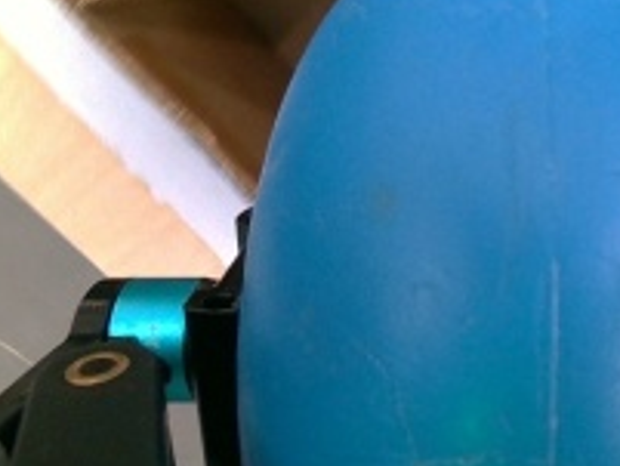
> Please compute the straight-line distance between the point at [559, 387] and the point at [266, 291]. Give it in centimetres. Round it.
~3 cm
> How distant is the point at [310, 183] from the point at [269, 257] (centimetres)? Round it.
~1 cm
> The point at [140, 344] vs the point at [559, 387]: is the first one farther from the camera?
Yes
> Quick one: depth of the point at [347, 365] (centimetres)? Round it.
~7 cm
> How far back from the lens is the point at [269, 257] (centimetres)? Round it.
~8 cm
